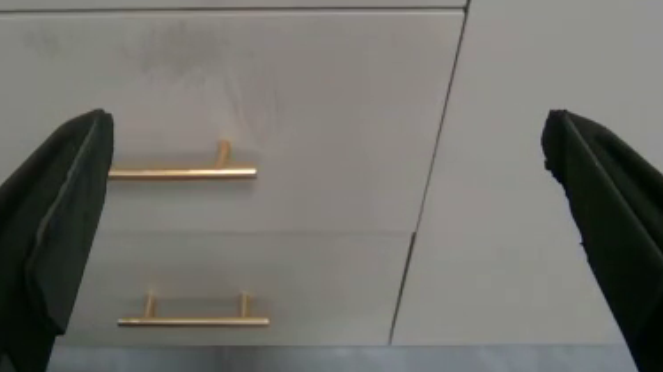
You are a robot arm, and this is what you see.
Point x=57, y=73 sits 37 cm from the camera.
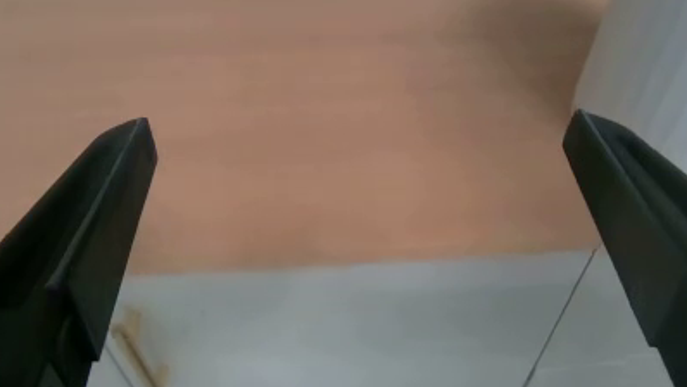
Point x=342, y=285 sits 40 cm from the camera.
